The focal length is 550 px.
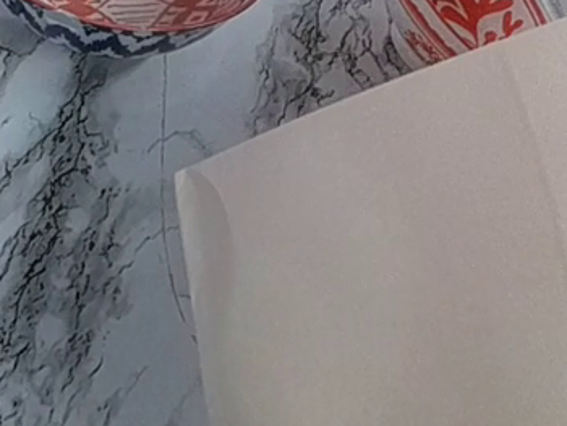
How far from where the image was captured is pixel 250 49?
254 mm

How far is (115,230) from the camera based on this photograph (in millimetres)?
195

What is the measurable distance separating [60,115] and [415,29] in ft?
0.552

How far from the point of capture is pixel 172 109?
0.734ft

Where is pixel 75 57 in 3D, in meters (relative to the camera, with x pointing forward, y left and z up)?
(0.212, 0.085, 0.067)

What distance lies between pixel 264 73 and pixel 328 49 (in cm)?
4.5

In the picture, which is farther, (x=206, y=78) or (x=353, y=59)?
(x=353, y=59)

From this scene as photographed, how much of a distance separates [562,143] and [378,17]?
0.771ft

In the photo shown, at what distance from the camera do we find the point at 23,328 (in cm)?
16.8

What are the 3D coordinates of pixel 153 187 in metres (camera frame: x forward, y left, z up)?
(0.208, 0.050, 0.010)

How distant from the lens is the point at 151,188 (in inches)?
8.17

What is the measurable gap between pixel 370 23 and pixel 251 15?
76mm

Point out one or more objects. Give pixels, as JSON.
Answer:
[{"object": "bag", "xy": [434, 358]}]

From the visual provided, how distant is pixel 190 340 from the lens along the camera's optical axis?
0.194 m

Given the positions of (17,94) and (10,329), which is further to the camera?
(17,94)

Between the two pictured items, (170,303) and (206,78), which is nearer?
(170,303)

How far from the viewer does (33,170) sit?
0.618ft

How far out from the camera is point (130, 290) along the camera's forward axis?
0.190 m
